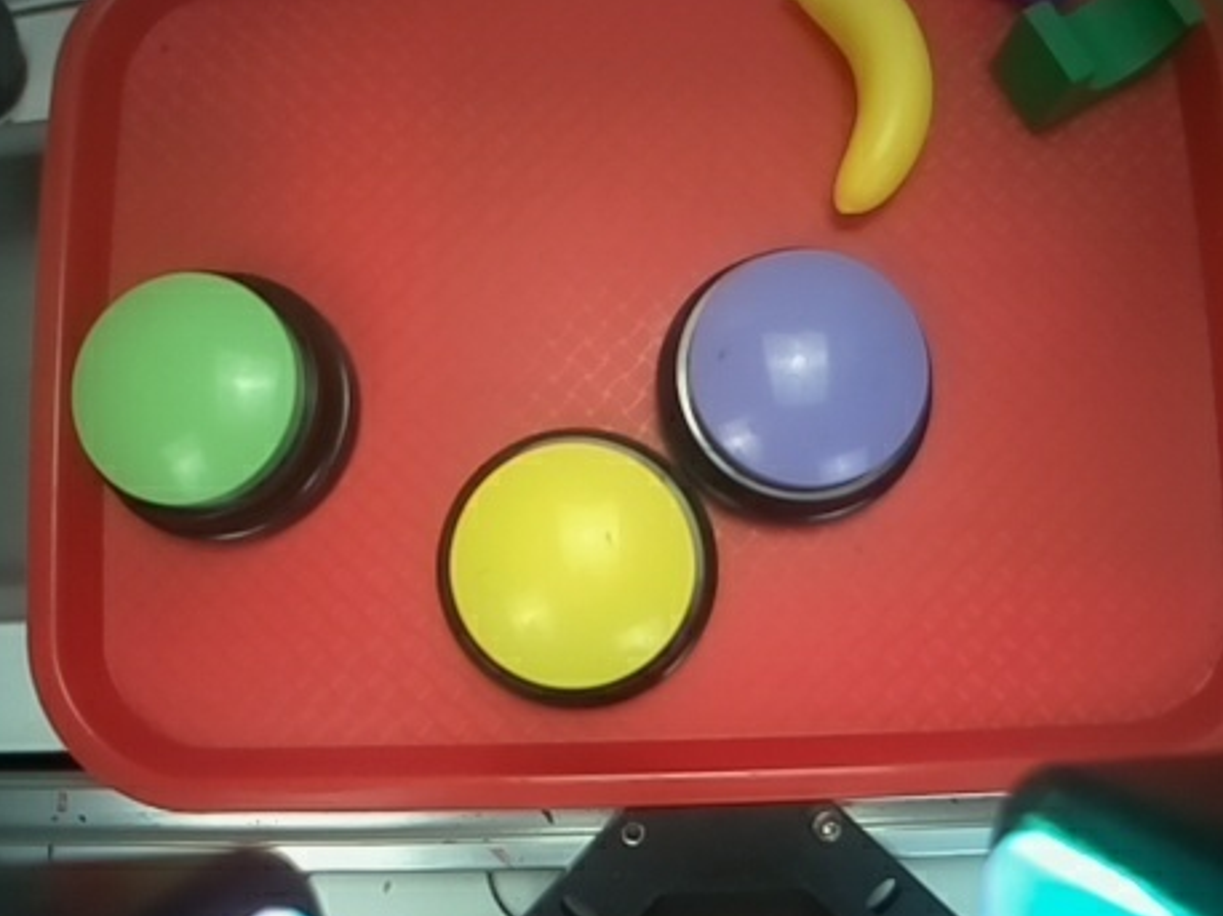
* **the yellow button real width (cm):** 7.7
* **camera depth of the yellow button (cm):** 24.4
